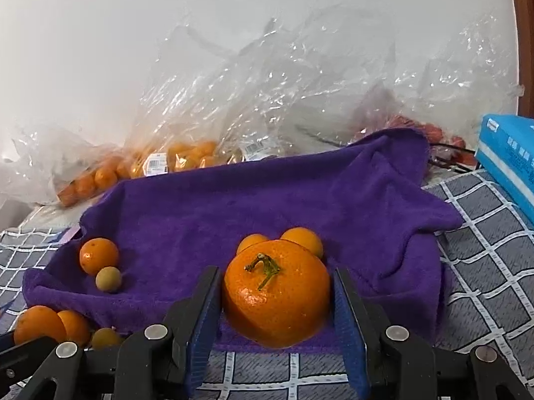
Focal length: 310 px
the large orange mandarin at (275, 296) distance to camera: 9.7 centimetres
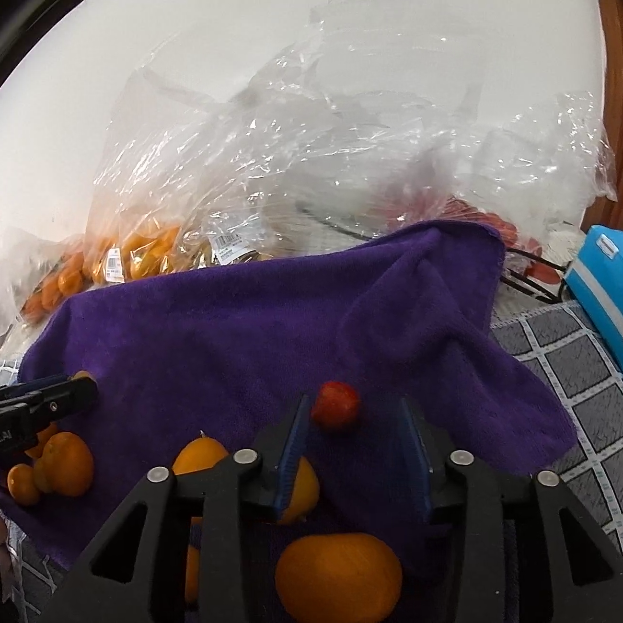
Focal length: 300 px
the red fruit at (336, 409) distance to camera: 12.4 centimetres
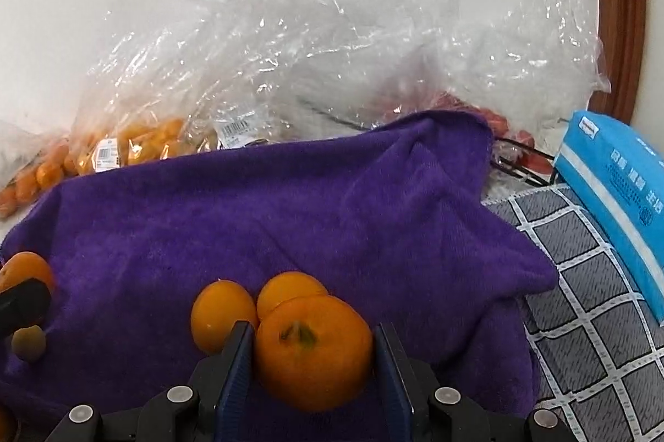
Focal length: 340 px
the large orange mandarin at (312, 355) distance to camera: 9.7 centimetres
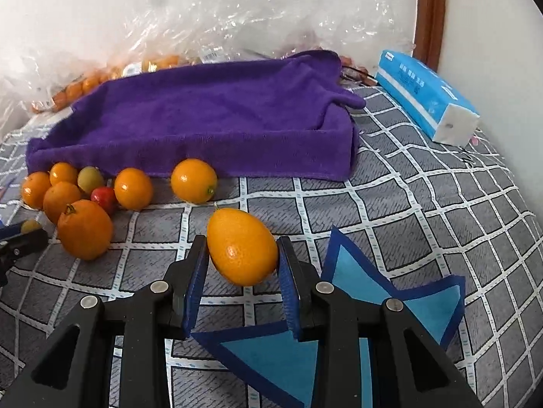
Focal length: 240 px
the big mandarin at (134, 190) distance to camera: 16.2 centimetres
